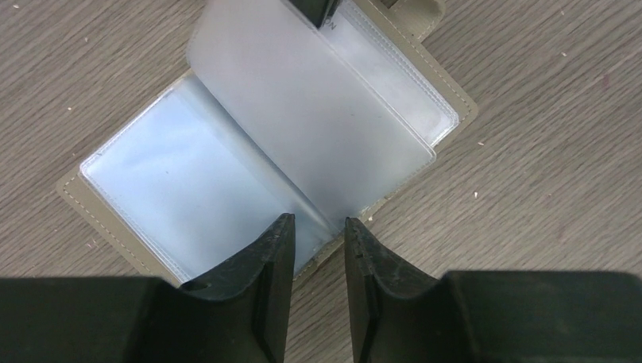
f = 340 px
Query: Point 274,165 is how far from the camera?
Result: 14.7 centimeters
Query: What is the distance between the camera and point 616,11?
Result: 15.6 centimeters
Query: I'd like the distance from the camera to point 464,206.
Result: 15.5 centimeters
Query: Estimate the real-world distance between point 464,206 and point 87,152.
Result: 17.4 centimeters
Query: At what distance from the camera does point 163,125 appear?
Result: 14.6 centimeters
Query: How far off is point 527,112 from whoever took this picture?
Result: 15.6 centimeters
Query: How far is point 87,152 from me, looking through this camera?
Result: 15.7 centimeters
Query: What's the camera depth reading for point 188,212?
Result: 14.7 centimeters
